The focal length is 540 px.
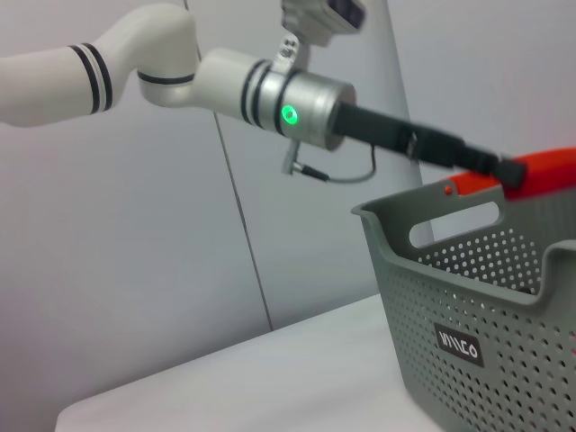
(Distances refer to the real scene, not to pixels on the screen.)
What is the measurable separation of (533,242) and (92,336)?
0.59 meters

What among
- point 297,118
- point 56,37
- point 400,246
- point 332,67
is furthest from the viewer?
point 332,67

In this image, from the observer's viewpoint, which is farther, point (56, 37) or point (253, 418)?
point (56, 37)

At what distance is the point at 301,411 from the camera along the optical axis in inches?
22.91

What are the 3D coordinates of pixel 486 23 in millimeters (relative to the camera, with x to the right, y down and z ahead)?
(233, -235, 664)

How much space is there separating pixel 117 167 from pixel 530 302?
0.61m

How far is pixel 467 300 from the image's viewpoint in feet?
1.24

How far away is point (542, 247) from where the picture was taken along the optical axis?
2.002 feet

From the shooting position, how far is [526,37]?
615mm

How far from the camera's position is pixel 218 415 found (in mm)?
619

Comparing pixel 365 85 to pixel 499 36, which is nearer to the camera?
pixel 499 36

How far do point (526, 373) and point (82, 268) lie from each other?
2.012 ft

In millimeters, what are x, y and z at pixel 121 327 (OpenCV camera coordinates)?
(-249, 157, 793)

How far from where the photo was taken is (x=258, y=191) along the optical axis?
0.84 m

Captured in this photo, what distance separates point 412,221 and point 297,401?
0.771 feet

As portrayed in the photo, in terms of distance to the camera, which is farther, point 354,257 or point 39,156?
point 354,257

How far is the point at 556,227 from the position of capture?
600 millimetres

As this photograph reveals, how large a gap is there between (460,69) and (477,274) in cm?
28.9

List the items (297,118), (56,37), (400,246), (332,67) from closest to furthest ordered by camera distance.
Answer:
1. (297,118)
2. (400,246)
3. (56,37)
4. (332,67)

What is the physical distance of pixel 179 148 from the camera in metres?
0.80

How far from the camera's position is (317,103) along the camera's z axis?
1.468 ft

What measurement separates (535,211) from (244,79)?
0.35 meters

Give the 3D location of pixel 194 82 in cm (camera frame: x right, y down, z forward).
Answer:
(-8.8, -12.2, 49.0)
